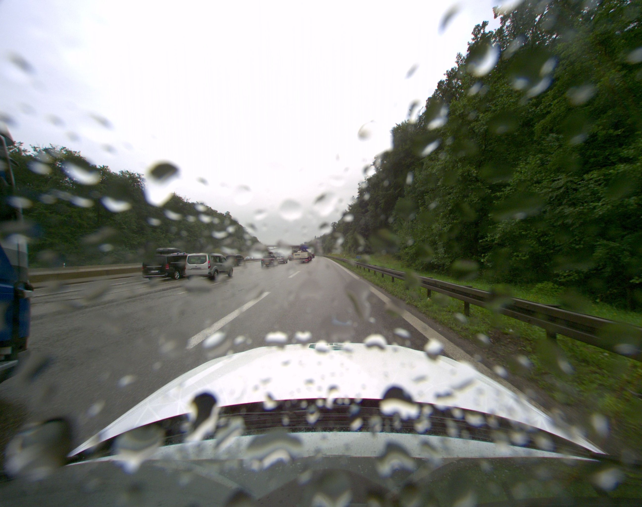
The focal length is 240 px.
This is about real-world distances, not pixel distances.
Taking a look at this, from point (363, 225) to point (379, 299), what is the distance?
64529 mm

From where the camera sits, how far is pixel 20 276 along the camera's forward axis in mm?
2657

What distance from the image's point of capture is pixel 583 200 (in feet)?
24.8

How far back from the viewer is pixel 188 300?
27.6 ft

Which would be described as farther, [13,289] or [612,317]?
[612,317]

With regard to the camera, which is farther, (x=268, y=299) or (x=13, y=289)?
(x=268, y=299)

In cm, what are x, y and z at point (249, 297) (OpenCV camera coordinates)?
(-271, 161, 856)

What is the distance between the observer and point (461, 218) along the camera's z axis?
13328 mm

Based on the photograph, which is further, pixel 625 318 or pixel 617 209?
pixel 617 209

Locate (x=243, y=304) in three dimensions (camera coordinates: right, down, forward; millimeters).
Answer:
(-2515, 1594, 7395)

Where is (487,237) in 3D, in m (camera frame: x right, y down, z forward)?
(7.37, -0.68, 10.95)

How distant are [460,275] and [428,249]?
16.2 ft

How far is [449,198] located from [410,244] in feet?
27.1

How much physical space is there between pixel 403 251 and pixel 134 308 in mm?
22929

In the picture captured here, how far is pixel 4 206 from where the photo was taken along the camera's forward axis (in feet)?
8.15

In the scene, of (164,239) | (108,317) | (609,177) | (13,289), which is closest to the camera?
(13,289)

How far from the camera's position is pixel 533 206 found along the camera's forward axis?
9277mm

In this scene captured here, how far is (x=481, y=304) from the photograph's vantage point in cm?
433

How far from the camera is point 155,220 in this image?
256ft

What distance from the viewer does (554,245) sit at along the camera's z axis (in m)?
9.50

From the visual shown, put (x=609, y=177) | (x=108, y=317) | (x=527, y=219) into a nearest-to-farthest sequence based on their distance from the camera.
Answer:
(x=108, y=317), (x=609, y=177), (x=527, y=219)

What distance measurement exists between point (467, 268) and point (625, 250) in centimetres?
837

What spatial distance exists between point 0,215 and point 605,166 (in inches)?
549
